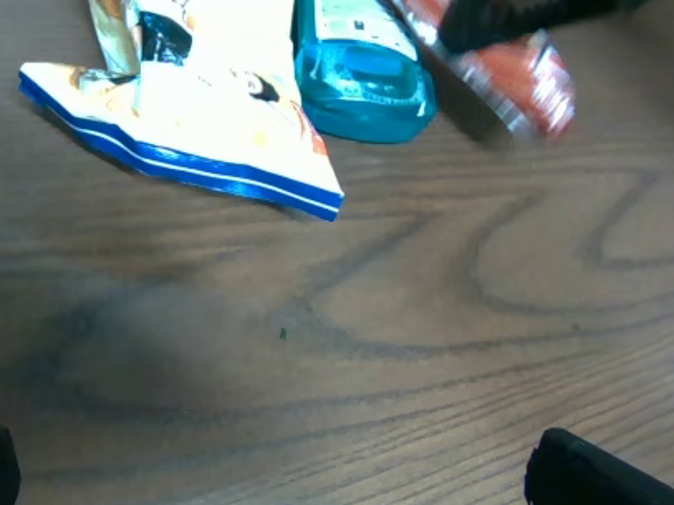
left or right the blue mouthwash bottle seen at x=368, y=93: right
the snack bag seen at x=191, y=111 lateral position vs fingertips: left by 3.2 centimeters
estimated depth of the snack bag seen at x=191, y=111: 21.8 centimeters
